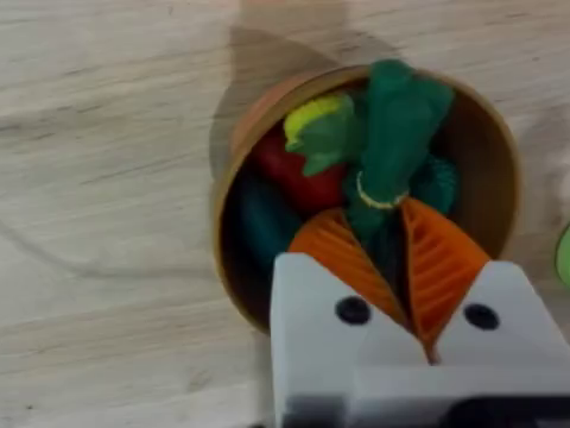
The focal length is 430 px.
The actual distance between the spot at [147, 222] and the spot at [531, 94] is close to 24.2 cm.
Taking depth into account, the spot at [17, 375] and the spot at [217, 341] are 13.6 cm apart.
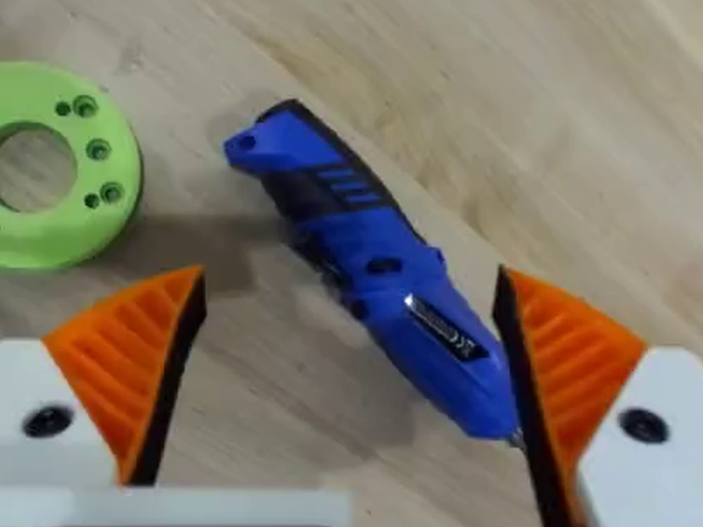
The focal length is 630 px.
The actual distance between the spot at [0, 446] and the spot at [368, 379] is close to 20.2 cm.
Taking depth into account, the spot at [541, 0] and the spot at [658, 275] are 15.5 cm apart.
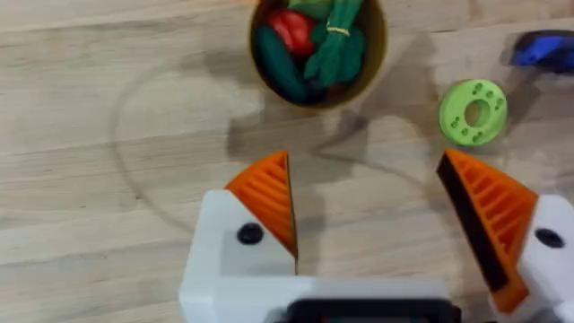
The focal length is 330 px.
The actual distance between the spot at [122, 258] and the bucket near [377, 66] is close to 38.5 cm.
Taking depth into account, the spot at [349, 230] and the spot at [51, 134] are 39.2 cm apart.
